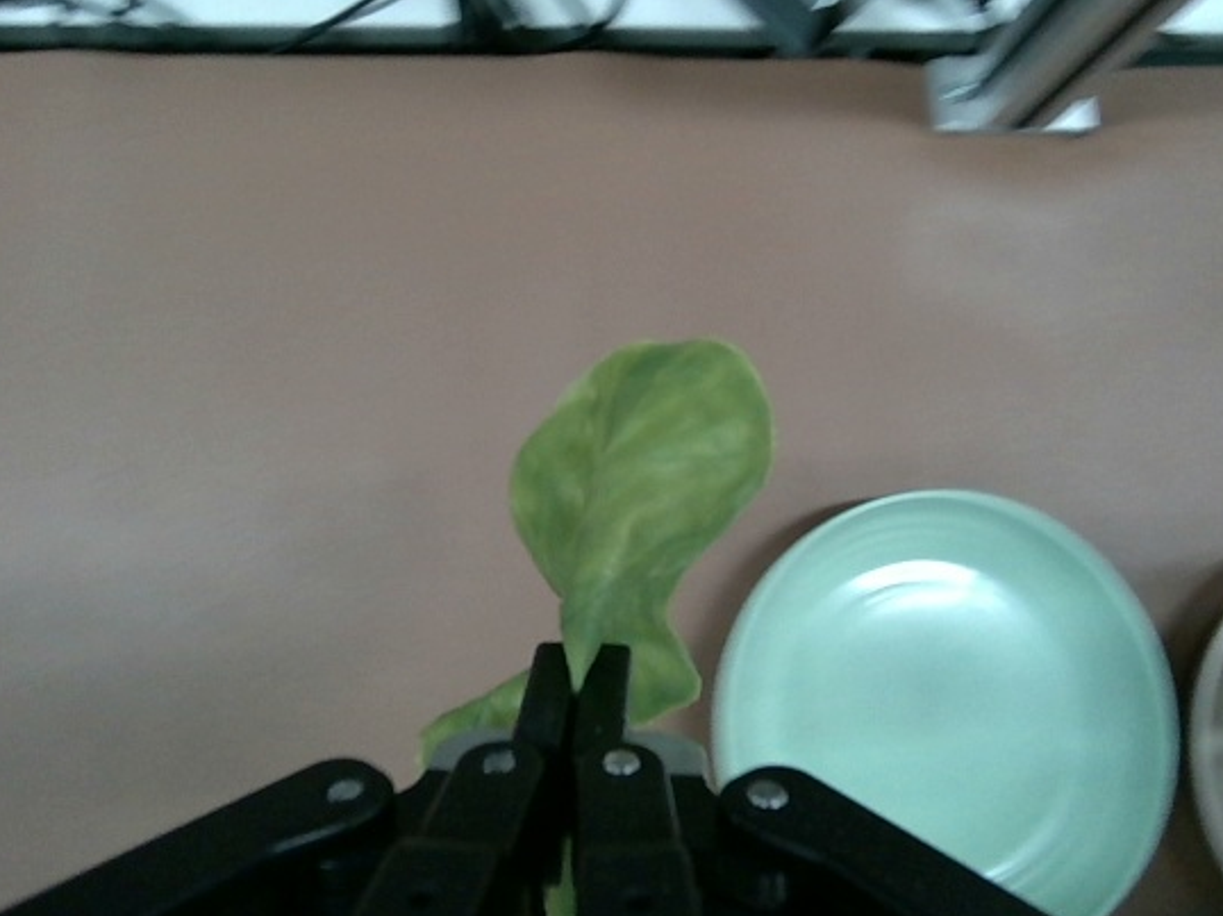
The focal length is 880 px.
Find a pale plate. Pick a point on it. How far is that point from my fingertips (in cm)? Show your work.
Where the fingertips would meet: pixel (581, 722), depth: about 16.4 cm
Pale plate: pixel (939, 653), depth: about 39.4 cm
Ahead = object depth - fingertip depth = 39.4 - 16.4 = 23.0 cm
Right of the fingertips: about 14.6 cm
Down from the fingertips: about 5.6 cm
Straight-line distance = sqrt(ahead^2 + right^2 + down^2) = sqrt(23.0^2 + 14.6^2 + 5.6^2) = 27.8 cm
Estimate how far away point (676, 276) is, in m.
0.426
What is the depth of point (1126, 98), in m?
0.464
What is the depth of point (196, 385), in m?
0.400
